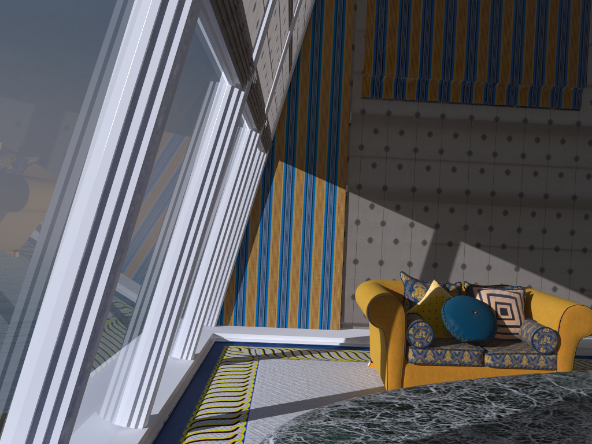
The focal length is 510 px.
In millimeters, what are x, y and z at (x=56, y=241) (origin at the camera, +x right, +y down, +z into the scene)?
(-10097, 584, 20657)

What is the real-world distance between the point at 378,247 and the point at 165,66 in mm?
4853

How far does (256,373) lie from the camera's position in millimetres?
4575

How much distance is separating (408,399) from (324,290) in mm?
5198

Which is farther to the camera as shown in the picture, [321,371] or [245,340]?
[245,340]

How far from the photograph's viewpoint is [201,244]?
3.12m

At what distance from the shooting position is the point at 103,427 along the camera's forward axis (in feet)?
20.2

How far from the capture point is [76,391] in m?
1.61

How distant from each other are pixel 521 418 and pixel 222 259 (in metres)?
3.90

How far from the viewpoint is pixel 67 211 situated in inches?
823

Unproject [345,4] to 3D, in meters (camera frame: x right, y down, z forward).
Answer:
(0.46, -2.65, 6.10)

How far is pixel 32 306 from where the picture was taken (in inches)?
794

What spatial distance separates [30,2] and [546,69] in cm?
2153

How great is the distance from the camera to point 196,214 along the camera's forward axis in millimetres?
3072

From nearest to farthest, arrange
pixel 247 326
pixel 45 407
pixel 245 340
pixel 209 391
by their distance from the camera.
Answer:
pixel 45 407 → pixel 209 391 → pixel 245 340 → pixel 247 326

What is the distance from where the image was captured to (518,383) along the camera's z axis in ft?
3.61

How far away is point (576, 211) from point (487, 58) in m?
2.16

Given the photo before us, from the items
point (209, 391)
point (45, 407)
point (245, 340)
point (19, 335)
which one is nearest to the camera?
point (45, 407)

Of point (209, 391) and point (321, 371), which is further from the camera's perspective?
point (321, 371)

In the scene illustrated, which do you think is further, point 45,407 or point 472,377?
point 472,377

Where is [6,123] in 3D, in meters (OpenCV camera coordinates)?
(-11.73, -4.05, 19.98)

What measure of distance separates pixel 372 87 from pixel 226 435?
431 cm

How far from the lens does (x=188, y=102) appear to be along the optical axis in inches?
878
